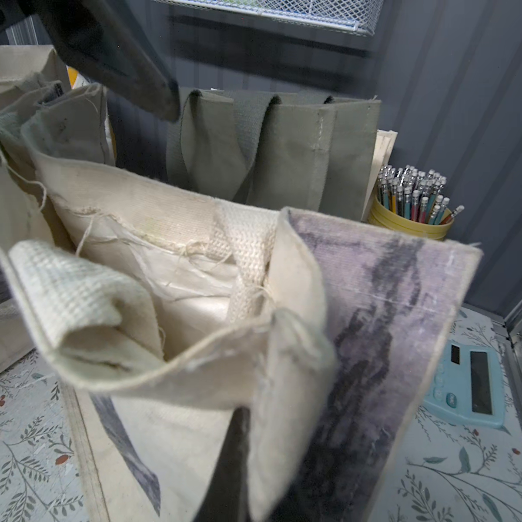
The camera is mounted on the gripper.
1. Coming at the pencil cup located at [384, 218] from the side opposite the gripper: is that from the right or left in the image?
right
2. Gripper's trailing side when heading for the pencil cup located at [384, 218], camera view: left or right?
left
